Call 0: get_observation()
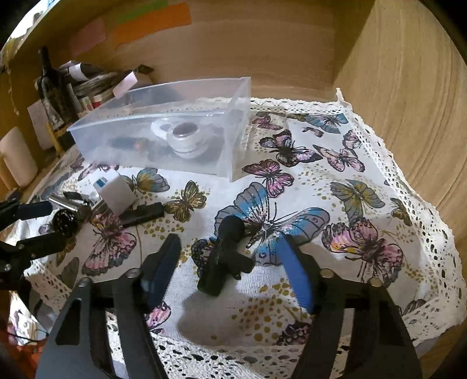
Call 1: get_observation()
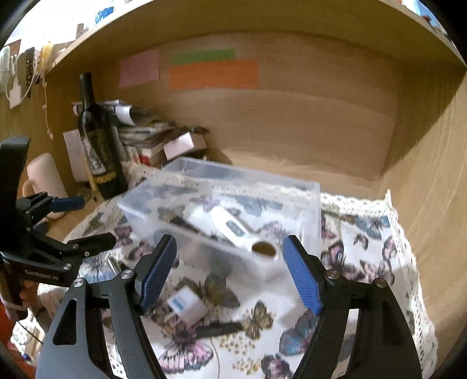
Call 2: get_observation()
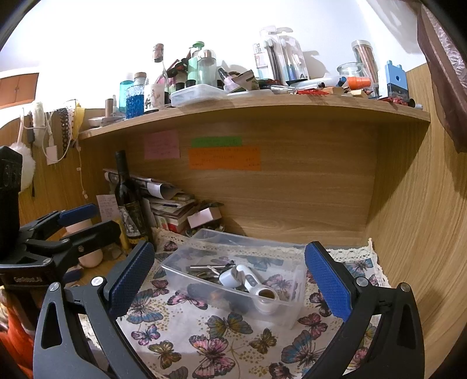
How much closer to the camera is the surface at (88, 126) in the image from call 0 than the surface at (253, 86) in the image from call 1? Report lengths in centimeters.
14.8

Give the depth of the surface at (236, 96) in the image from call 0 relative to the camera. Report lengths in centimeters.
16.0

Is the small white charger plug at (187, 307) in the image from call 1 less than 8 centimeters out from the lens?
No

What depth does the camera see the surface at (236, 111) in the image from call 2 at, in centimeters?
24.5

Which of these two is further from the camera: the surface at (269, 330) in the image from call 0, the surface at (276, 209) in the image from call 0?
surface at (276, 209) in the image from call 0

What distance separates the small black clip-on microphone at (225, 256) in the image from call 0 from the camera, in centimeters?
10.8

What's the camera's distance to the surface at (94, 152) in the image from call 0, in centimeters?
20.5

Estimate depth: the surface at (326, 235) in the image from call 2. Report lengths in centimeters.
44.6

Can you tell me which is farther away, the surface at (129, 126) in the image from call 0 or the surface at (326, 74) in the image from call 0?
surface at (326, 74) in the image from call 0

